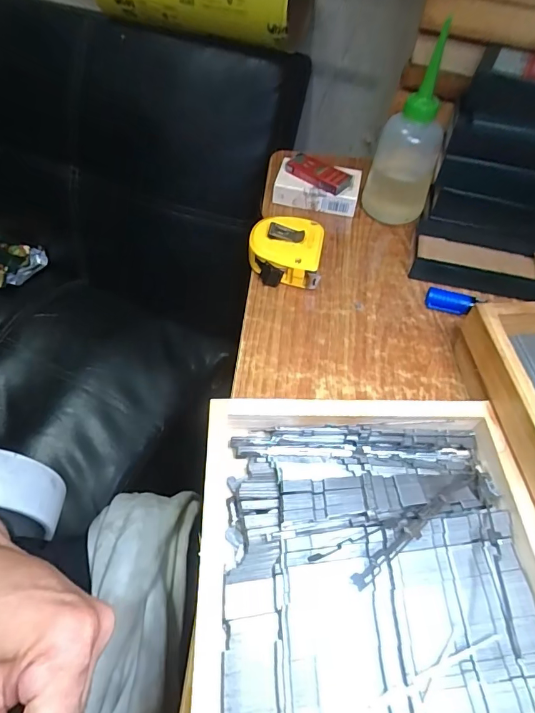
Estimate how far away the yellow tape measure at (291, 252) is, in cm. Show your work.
Edge pixels: (248, 251), (322, 251)
Actual span ≈ 6.8 cm
Apparent span = 322 - 248 = 74 px
Focal length ≈ 430 px
Depth = focal length × actual span / apparent span = 430 × 6.8 / 74 = 39.5 cm
